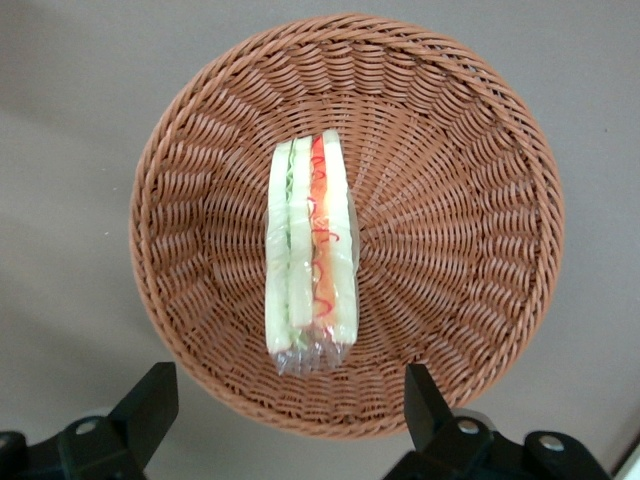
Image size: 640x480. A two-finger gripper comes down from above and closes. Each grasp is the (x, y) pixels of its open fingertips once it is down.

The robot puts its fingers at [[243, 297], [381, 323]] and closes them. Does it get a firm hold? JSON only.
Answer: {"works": true}

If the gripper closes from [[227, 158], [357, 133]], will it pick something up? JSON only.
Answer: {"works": false, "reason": "slips"}

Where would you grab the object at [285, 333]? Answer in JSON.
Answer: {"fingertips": [[249, 260], [375, 245]]}

